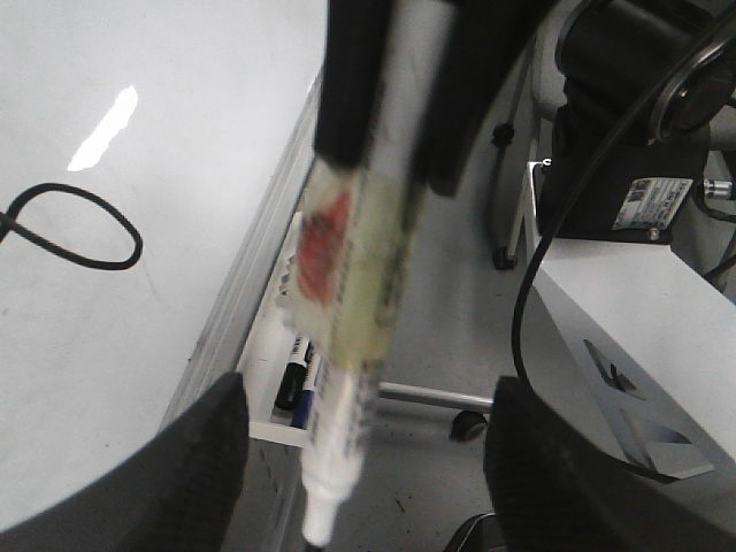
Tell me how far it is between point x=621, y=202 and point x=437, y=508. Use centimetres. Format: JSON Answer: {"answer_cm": 81.9}
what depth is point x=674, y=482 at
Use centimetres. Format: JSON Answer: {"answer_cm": 43.8}
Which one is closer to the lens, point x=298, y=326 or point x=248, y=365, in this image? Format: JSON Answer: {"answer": "point x=298, y=326"}
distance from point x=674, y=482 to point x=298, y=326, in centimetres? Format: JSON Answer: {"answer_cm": 42.9}
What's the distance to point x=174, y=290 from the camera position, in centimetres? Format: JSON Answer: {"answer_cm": 24.7}
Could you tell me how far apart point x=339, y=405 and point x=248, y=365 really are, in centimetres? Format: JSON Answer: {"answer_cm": 32.5}
